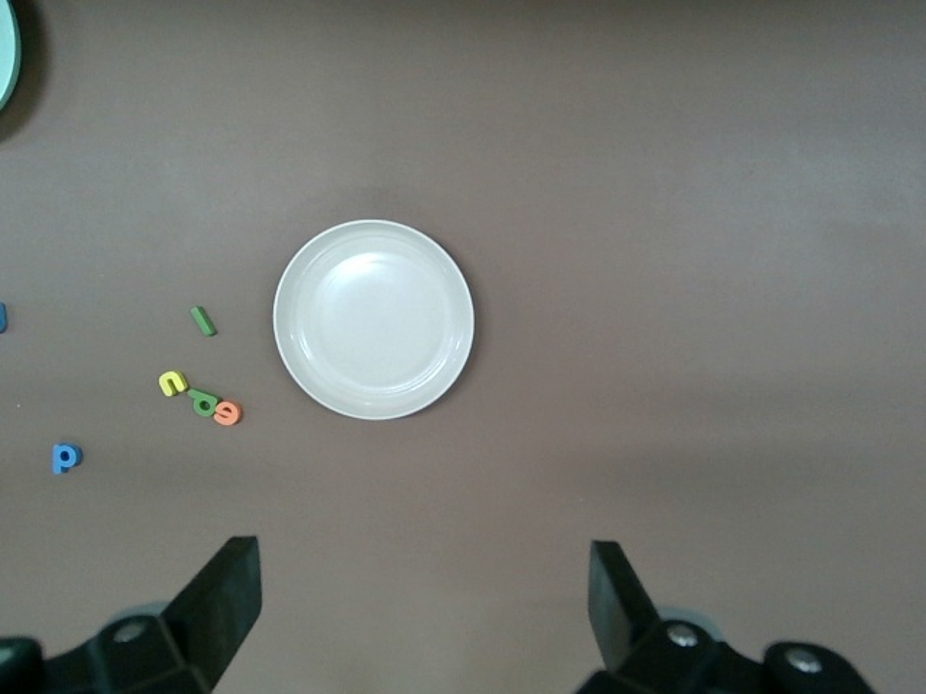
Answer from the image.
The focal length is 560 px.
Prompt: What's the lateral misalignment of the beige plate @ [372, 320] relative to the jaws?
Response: Left by 8.1 centimeters.

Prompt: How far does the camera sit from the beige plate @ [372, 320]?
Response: About 57.3 centimeters.

